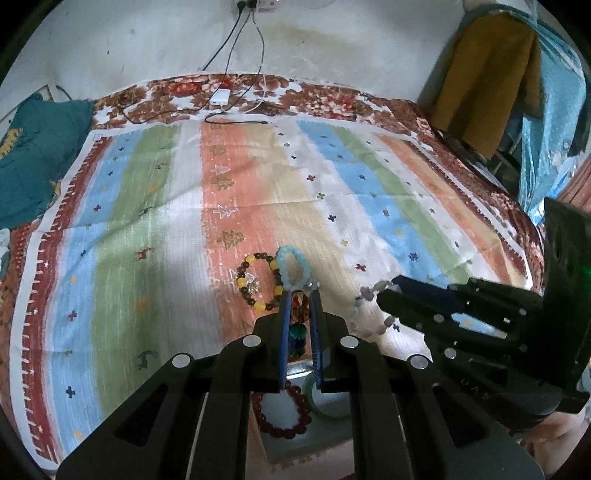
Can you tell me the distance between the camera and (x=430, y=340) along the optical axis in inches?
4.07

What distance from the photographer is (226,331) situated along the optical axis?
249mm

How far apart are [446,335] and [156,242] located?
1.203ft

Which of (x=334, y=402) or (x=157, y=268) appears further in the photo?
(x=157, y=268)

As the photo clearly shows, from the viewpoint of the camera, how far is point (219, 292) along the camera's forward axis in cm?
27.9

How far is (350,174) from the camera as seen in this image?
0.524 m

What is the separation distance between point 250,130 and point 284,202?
0.313m

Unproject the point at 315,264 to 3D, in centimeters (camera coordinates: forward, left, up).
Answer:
(34.5, -2.4, -3.2)

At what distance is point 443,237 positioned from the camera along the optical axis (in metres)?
0.476

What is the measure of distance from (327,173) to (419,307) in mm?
430

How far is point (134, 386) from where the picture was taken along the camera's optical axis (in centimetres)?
16.5

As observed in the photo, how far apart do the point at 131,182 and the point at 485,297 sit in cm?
56.5

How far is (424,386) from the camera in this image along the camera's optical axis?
0.165 ft

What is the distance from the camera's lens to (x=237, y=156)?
48.3 cm

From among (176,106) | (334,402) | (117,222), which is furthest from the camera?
(176,106)

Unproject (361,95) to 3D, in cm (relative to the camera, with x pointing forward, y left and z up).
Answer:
(95.6, -31.8, 76.7)

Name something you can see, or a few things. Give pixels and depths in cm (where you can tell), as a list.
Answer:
- dark red bead bracelet (283, 410)
- small box (314, 439)
- striped cloth (155, 206): 33.2 cm
- light blue bead bracelet (294, 267)
- green bangle (325, 403)
